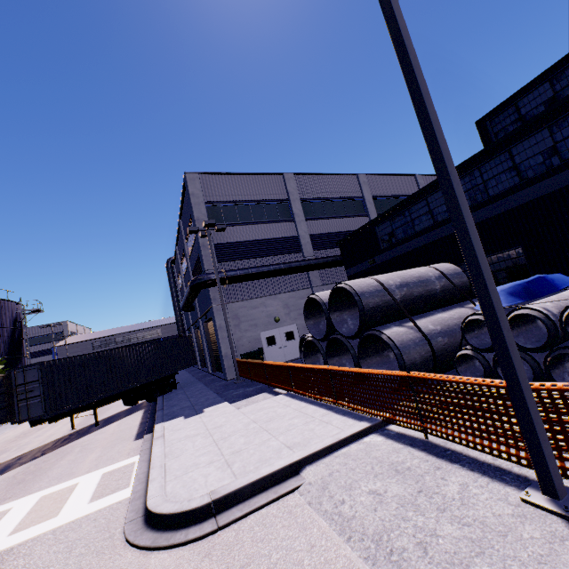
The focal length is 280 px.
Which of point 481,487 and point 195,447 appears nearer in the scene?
point 481,487

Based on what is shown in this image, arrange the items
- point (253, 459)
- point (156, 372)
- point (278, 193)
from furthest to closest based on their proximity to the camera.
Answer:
point (278, 193), point (156, 372), point (253, 459)

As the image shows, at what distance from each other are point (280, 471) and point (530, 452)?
12.8 feet

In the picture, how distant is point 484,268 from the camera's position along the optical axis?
3.67m

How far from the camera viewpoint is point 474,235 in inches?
147

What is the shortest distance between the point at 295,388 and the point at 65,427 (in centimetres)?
1546

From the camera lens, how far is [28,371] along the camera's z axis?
12.3m

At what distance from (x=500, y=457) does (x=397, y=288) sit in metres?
6.38

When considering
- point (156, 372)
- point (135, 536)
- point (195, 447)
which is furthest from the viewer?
point (156, 372)

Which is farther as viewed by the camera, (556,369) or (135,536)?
(556,369)

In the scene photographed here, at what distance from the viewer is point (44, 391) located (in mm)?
12336

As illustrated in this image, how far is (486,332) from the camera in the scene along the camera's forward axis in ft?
26.4

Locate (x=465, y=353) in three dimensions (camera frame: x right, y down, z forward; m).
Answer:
(4.96, 1.89, 7.79)

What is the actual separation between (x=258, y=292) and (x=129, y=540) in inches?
665

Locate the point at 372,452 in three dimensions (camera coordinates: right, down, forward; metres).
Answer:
(1.70, 3.22, 5.47)

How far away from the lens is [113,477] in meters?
7.57

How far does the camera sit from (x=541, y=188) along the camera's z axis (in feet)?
33.8

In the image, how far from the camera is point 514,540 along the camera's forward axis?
118 inches

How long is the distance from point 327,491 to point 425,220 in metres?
13.9

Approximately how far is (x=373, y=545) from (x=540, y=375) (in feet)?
18.5

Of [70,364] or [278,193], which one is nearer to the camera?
[70,364]

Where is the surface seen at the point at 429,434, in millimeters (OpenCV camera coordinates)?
(2744, 2828, 5371)

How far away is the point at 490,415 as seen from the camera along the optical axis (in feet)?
14.0
